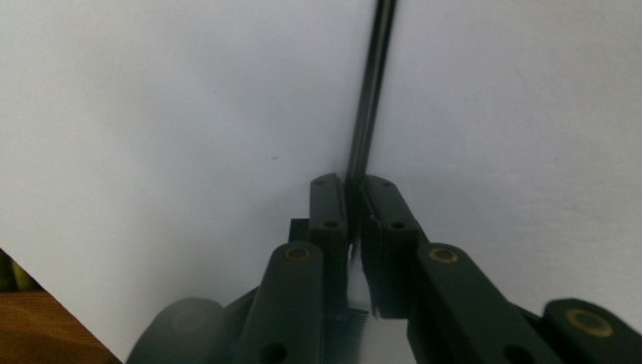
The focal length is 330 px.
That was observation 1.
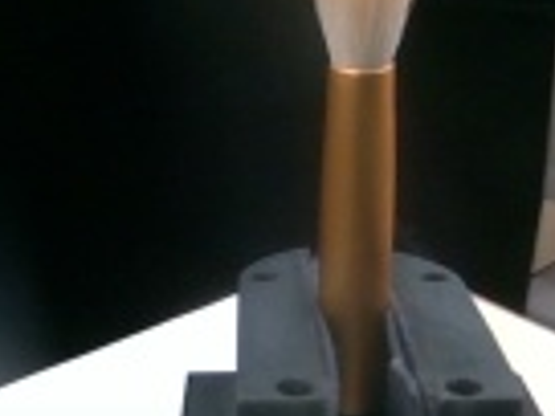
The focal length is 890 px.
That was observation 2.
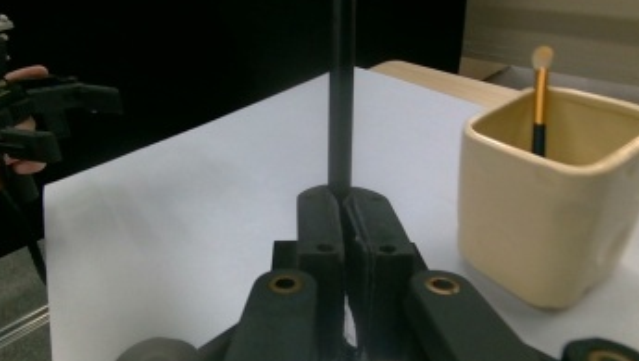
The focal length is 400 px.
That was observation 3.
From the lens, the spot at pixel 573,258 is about 0.225 m away.
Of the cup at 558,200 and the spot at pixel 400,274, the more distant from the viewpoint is the cup at 558,200.
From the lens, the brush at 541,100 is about 0.263 m away.
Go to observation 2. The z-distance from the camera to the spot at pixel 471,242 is 1.443 m.
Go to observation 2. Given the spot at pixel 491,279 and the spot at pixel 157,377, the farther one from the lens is the spot at pixel 491,279.
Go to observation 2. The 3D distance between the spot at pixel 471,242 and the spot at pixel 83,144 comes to 0.634 m.
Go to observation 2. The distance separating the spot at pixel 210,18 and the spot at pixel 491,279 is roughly 0.616 m.
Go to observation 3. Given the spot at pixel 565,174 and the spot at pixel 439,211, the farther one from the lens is the spot at pixel 439,211.
